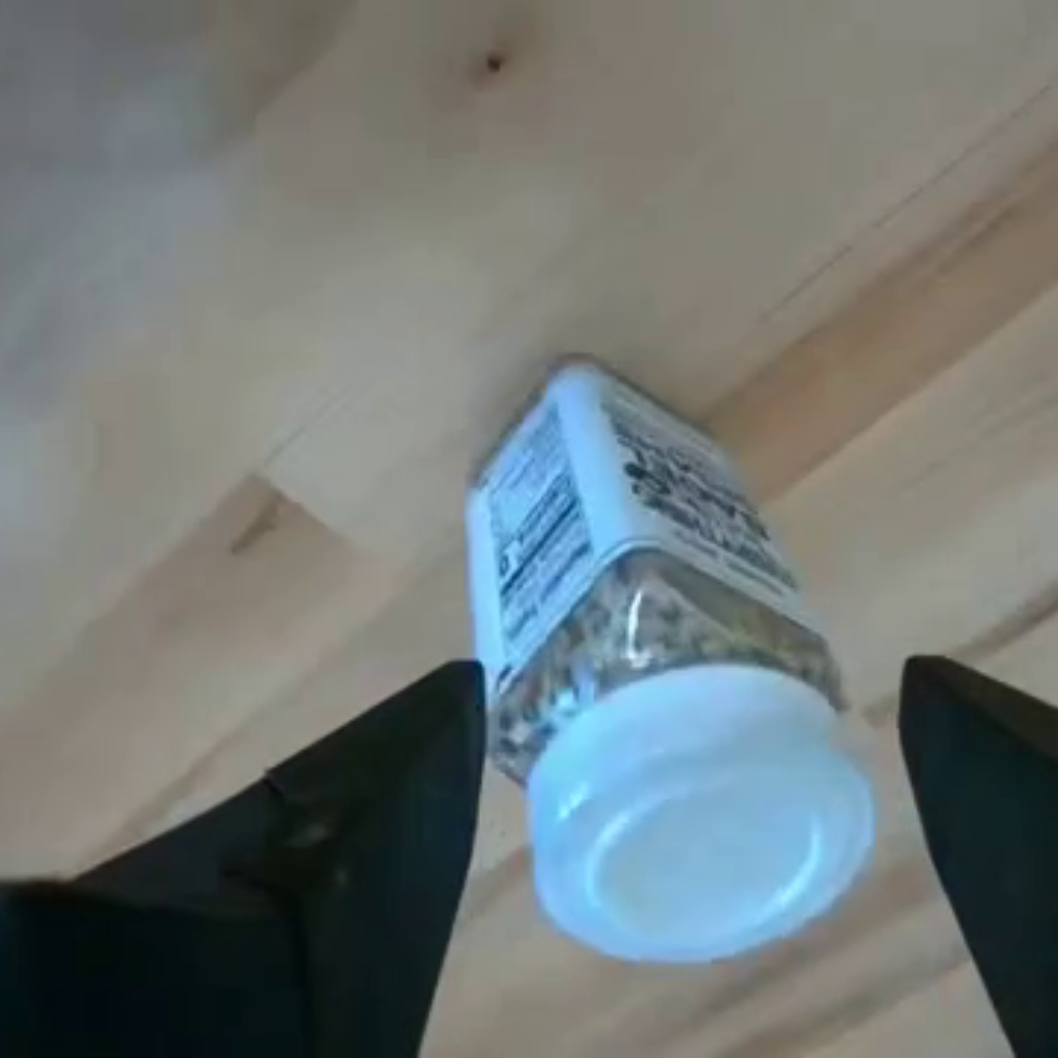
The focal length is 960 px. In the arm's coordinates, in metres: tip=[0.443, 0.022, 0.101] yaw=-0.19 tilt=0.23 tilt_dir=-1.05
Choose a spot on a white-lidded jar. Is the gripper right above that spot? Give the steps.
White-lidded jar: pixel (648, 642)
Where the gripper would land: (655, 610)
Gap right in the image ≈ -0.002 m
Gap up in the image ≈ -0.002 m
Image right, in the arm's axes = (cos(yaw), sin(yaw)) = (cos(-0.19), sin(-0.19)) = (0.982, -0.189)
Image up, in the arm's axes = (-sin(yaw), cos(yaw)) = (0.189, 0.982)
Move = gap right × image right + gap up × image up = -0.002 × (0.982, -0.189) + (-0.002) × (0.189, 0.982) = (-0.002, -0.002) m
New position = tip + move = (0.443, 0.022) + (-0.002, -0.002) = (0.441, 0.020) m
Length of the move = √((-0.002)² + (-0.002)²) = 0.003 m
Lined up (within 0.02 m)? 0.003 < 0.02, so yes
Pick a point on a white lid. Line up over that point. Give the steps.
White lid: pixel (700, 803)
Where the gripper would land: (655, 610)
Gap right in the image ≈ 0.001 m
Gap up in the image ≈ -0.013 m
Image right, in the arm's axes = (cos(yaw), sin(yaw)) = (cos(-0.19), sin(-0.19)) = (0.982, -0.189)
Image up, in the arm's axes = (-sin(yaw), cos(yaw)) = (0.189, 0.982)
Move = gap right × image right + gap up × image up = 0.001 × (0.982, -0.189) + (-0.013) × (0.189, 0.982) = (-0.001, -0.013) m
New position = tip + move = (0.443, 0.022) + (-0.001, -0.013) = (0.442, 0.009) m
Length of the move = √((-0.001)² + (-0.013)²) = 0.013 m
Already lined up (within 0.02 m)? 0.013 < 0.02, so yes
